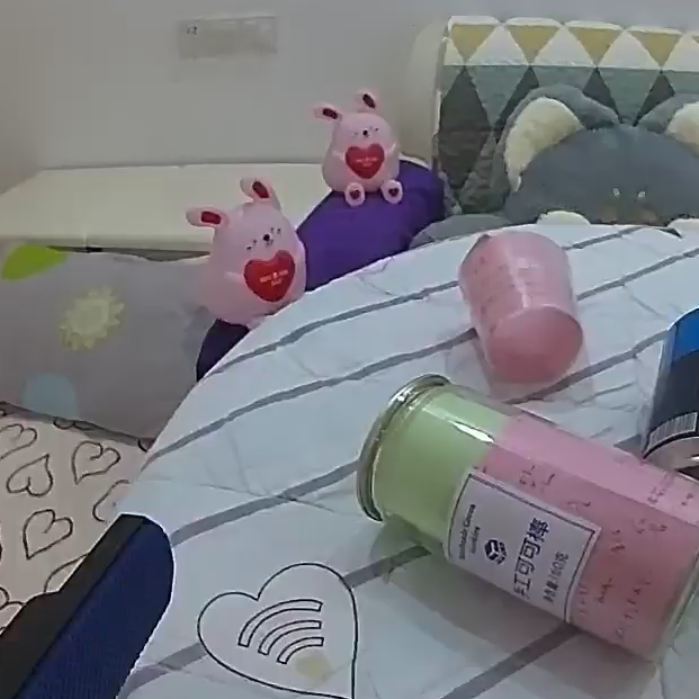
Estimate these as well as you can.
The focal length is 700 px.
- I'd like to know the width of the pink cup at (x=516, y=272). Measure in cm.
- 5.6 centimetres.
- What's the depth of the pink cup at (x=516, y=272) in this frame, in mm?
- 373 millimetres.
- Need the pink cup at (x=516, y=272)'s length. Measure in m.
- 0.088 metres.
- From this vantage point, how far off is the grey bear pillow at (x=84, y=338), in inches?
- 38.4 inches.
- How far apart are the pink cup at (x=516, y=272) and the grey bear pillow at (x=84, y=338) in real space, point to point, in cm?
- 86.0 centimetres.
